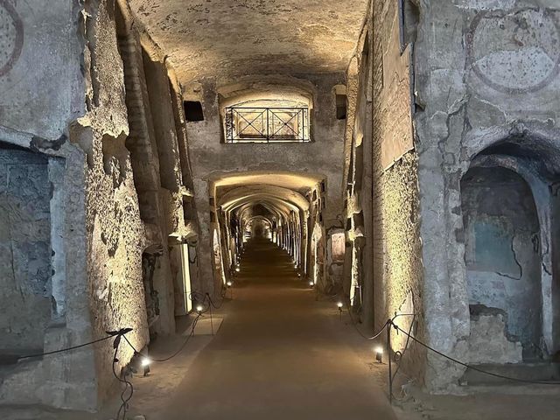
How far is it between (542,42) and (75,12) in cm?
560

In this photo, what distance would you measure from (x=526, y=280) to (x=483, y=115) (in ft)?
9.80

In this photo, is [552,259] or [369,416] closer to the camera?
[369,416]

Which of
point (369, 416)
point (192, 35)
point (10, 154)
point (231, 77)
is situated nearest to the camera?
point (369, 416)

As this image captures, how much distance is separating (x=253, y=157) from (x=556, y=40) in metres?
8.41

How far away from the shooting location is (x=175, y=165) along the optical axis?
11.0 metres

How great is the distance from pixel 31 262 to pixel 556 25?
748 cm

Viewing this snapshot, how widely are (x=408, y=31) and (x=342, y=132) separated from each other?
22.8 ft

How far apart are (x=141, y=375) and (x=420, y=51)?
5.87m

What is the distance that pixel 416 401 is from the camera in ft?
17.9

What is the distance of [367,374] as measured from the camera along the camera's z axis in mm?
7008

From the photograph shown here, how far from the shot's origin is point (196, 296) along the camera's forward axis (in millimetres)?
12539

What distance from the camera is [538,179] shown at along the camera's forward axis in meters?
6.89

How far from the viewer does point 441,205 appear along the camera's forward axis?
221 inches

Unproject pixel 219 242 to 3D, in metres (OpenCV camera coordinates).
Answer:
(-2.07, 1.12, 16.23)

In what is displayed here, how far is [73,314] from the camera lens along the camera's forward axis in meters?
5.46

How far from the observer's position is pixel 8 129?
5418 millimetres

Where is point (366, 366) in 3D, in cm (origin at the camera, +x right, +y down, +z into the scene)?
(135, 244, 744)

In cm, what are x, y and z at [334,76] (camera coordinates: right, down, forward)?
(150, -365, 1302)

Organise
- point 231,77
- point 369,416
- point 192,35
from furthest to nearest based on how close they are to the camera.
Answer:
point 231,77
point 192,35
point 369,416

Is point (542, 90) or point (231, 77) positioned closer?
point (542, 90)

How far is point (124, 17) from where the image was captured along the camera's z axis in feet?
27.4
